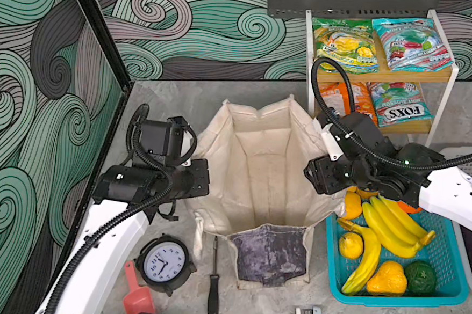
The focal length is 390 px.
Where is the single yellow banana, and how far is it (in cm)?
(371, 250), 83.2 cm
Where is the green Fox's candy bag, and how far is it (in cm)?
(396, 103), 92.7 cm
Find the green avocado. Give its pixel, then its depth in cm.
(420, 276), 80.2 cm
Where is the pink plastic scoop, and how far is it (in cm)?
(138, 301), 81.5 cm
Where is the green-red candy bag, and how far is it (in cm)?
(408, 44), 78.9 cm
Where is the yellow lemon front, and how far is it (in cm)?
(351, 245), 84.7 cm
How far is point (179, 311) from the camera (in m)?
0.808
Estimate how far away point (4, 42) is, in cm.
76.5
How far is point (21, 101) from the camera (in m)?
0.813
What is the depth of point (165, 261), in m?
0.848
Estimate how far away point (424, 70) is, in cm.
77.8
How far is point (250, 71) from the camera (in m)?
1.242
